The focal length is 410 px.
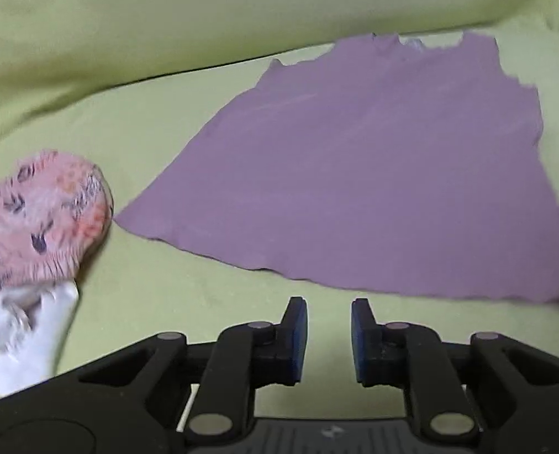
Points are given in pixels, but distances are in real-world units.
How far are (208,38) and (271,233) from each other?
37.3cm

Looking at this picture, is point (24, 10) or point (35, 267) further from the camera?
point (24, 10)

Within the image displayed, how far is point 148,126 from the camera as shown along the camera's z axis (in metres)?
0.481

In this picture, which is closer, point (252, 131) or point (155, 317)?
point (155, 317)

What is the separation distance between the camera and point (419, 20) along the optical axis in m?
0.557

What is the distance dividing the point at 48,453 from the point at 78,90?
2.149 ft

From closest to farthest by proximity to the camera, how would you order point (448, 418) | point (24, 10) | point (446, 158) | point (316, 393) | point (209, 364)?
point (448, 418)
point (209, 364)
point (316, 393)
point (446, 158)
point (24, 10)

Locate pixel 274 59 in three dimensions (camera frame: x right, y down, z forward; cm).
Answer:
(-1.2, -23.6, 55.6)

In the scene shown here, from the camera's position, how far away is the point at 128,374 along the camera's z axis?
0.087 meters

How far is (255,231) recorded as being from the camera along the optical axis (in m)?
0.323

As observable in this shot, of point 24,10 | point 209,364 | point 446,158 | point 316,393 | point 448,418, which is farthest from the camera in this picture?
point 24,10

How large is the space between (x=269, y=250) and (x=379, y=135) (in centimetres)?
16.9

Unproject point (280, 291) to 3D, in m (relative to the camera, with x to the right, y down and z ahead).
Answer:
(0.000, 0.044, 0.279)

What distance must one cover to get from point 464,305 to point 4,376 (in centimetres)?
34.0

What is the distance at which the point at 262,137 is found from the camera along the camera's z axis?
417 mm

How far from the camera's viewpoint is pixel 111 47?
1.769 ft

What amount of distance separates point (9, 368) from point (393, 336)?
29.7cm

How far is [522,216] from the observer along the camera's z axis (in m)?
0.285

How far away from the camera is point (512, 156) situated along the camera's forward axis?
336mm

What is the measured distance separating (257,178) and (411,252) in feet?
0.510

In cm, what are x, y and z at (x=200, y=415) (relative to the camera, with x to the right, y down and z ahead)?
(-1.5, 3.3, 6.8)

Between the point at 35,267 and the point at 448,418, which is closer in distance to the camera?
the point at 448,418

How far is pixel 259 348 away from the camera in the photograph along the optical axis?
99 millimetres
